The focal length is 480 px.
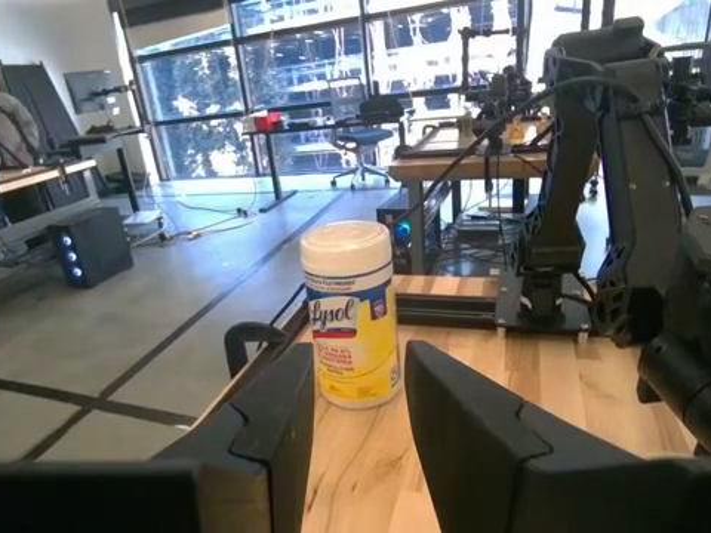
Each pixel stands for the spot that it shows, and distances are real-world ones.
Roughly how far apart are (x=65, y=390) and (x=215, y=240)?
2141 millimetres

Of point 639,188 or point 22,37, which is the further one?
point 22,37

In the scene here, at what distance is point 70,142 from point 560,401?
4.053 meters

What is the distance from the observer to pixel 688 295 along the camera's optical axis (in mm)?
296

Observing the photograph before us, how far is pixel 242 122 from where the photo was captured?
518.2 centimetres

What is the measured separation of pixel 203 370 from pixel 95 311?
125.0 cm

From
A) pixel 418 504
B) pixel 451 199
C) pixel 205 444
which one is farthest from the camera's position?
pixel 451 199

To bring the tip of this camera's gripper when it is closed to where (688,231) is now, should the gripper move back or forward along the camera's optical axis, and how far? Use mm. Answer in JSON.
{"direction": "forward", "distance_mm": 183}

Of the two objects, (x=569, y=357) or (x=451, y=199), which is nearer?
(x=569, y=357)

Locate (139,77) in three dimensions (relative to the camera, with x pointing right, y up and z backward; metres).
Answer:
(-2.487, 2.177, -5.342)

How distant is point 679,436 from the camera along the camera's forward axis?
509 millimetres

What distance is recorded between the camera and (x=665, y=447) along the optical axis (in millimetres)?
495

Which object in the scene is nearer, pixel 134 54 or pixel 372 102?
pixel 372 102

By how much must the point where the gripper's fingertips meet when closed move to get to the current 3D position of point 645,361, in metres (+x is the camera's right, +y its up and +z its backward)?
(0.195, -0.045, -0.230)

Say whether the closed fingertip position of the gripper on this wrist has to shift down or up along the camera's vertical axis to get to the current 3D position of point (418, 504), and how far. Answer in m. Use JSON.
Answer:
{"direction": "down", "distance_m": 0.205}

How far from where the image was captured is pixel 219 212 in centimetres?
487.5

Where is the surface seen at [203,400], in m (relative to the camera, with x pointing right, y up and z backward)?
(-0.668, -0.589, -2.050)

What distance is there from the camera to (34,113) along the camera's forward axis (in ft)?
11.416

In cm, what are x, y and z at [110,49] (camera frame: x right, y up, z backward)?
(-266.9, 236.1, -501.0)

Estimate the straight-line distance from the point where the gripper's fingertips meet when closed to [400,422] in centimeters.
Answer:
48.5

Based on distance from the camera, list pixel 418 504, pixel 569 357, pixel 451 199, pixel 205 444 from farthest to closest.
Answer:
1. pixel 451 199
2. pixel 569 357
3. pixel 418 504
4. pixel 205 444

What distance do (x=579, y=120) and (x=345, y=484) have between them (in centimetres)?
44.3

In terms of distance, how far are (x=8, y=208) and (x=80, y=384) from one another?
1.836 m

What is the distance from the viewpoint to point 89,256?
337.7 cm

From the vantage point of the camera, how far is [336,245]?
527 millimetres

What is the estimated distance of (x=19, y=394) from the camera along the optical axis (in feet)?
7.190

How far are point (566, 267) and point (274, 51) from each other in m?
4.893
